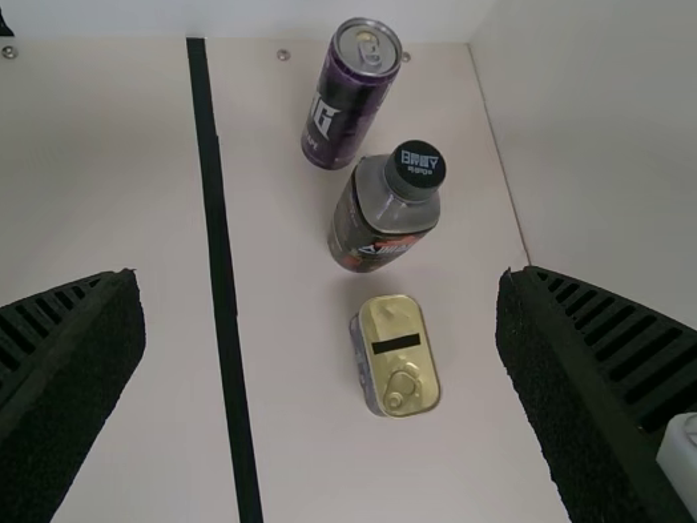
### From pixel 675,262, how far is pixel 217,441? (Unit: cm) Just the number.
37.9

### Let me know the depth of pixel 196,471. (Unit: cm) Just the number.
41.5

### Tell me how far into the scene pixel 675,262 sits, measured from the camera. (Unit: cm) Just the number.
38.2

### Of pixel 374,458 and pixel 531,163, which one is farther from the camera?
pixel 531,163

